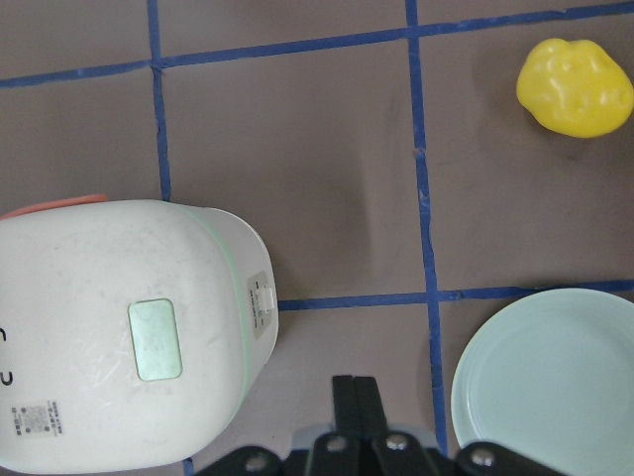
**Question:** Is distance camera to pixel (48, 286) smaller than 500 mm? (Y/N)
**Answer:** Y

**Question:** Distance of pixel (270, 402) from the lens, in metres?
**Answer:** 0.445

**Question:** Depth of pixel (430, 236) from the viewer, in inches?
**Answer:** 16.6

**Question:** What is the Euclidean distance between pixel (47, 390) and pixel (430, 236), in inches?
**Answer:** 12.4

